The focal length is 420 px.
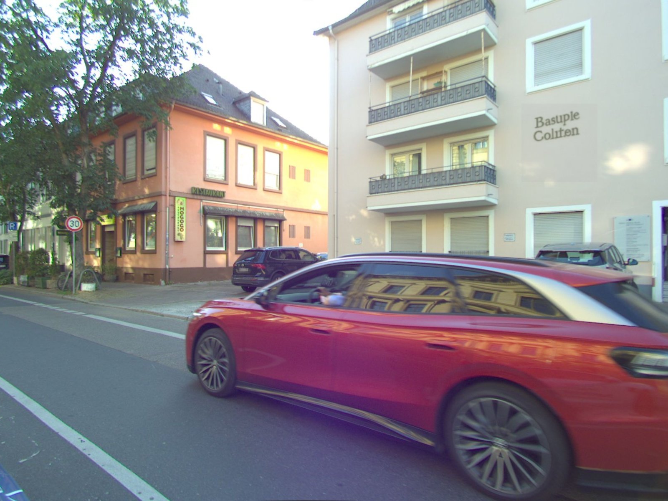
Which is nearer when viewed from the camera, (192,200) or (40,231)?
(192,200)

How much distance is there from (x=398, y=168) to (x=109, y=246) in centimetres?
1668

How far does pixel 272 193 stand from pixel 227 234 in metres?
4.09

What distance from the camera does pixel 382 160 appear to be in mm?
17056

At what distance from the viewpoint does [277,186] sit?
975 inches

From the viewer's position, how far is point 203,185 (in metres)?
20.5

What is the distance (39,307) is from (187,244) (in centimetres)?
788

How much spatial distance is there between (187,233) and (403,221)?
10266 millimetres

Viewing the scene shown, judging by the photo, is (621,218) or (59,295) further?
(59,295)

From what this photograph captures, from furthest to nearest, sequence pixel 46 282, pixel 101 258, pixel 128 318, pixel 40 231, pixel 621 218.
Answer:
1. pixel 40 231
2. pixel 101 258
3. pixel 46 282
4. pixel 621 218
5. pixel 128 318

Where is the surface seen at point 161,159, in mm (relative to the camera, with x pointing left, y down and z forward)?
(7950, -4080, 18728)

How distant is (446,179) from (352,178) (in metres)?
4.84

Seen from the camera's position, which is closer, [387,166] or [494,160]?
[494,160]

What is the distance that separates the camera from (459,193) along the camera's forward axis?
45.3ft

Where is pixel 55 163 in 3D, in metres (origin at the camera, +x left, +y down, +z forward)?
(12.08, -3.65, 17.39)

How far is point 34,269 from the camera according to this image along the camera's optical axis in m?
18.5

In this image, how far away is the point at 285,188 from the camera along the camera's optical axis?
25075 mm

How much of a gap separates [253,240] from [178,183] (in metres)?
5.35

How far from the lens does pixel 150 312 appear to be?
36.9 ft

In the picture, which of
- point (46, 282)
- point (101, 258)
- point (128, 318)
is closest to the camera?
point (128, 318)

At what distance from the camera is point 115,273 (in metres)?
21.4

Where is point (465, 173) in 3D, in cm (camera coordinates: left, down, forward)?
(-424, -242, 1373)

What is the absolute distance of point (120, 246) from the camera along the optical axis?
836 inches
